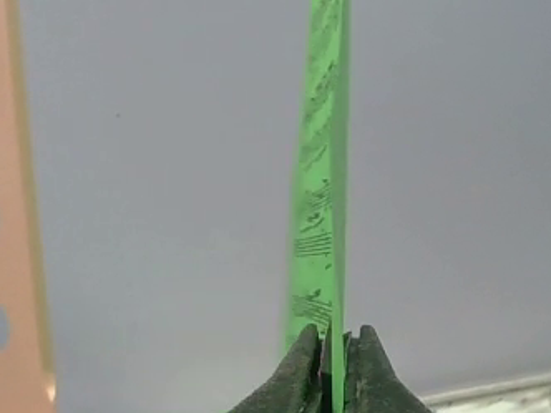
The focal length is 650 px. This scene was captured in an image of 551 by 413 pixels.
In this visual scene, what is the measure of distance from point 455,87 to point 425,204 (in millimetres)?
146

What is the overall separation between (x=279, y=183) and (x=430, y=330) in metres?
0.29

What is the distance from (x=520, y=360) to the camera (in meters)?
0.85

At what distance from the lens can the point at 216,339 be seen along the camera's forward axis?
912mm

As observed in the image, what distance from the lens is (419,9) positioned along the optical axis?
677 millimetres

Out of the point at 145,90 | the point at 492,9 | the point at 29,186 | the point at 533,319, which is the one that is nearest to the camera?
the point at 29,186

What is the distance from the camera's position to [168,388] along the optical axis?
972 millimetres

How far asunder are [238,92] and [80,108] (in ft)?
0.60

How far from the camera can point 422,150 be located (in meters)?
0.74

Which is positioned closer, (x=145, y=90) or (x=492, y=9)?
(x=492, y=9)

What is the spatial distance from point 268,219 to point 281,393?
0.71 m

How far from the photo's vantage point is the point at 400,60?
70.2cm

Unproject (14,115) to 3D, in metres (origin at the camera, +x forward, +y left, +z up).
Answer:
(0.261, 0.096, 0.033)

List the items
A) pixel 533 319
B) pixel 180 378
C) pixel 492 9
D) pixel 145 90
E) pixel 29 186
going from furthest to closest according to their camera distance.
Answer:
pixel 180 378
pixel 533 319
pixel 145 90
pixel 492 9
pixel 29 186

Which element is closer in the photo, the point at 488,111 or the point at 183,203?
the point at 488,111

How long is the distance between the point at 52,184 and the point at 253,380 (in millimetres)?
376

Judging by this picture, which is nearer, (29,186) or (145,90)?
(29,186)

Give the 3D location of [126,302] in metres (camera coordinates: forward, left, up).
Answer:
(0.908, 0.197, -0.131)

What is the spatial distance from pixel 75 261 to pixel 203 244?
0.18 metres

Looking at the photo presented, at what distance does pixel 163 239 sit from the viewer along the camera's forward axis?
84.7 cm

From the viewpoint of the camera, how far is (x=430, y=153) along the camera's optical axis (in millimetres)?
741

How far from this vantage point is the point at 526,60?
2.234 feet

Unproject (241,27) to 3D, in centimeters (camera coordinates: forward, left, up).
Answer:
(71.2, 3.3, 18.8)
